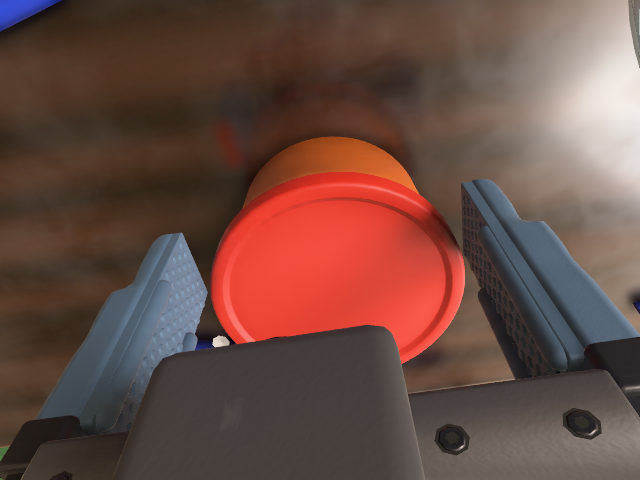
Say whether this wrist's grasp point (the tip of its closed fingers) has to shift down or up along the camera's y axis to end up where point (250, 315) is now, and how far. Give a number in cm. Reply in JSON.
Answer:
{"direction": "down", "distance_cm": 2.9}

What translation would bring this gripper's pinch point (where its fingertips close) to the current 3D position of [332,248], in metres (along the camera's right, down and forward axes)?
(0.003, 0.003, 0.001)

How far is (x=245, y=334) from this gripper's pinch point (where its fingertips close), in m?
0.06

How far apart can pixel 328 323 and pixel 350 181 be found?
6.4 centimetres

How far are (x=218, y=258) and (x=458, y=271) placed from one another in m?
0.09

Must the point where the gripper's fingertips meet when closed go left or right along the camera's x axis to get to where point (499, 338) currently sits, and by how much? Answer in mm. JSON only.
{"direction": "right", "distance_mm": 46}

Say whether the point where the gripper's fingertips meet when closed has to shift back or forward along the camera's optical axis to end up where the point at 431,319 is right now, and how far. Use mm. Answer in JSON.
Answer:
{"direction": "forward", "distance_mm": 22}

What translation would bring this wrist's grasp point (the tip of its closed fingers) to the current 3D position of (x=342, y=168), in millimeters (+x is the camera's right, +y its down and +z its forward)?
(7, -27, 5)

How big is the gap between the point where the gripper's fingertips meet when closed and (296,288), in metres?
0.02

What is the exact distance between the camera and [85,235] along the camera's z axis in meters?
0.22

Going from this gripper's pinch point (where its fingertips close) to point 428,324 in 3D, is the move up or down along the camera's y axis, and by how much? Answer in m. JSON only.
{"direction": "down", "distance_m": 0.034}

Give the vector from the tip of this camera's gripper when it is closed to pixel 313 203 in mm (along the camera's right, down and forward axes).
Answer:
(-4, -13, -9)

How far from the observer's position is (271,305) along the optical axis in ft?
0.57

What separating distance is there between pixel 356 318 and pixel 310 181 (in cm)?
6.2

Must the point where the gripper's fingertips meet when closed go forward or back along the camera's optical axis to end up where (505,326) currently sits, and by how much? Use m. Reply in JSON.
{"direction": "back", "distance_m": 0.037}

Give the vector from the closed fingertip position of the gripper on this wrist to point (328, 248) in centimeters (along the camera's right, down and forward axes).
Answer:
(0.1, 0.3, 0.1)

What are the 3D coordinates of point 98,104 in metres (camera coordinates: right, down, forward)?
(-0.092, -0.056, 0.186)

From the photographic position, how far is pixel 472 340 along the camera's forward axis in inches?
10.60

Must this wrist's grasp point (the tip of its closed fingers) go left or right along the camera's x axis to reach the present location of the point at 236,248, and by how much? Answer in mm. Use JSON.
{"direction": "left", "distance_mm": 31}

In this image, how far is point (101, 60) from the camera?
0.18 meters
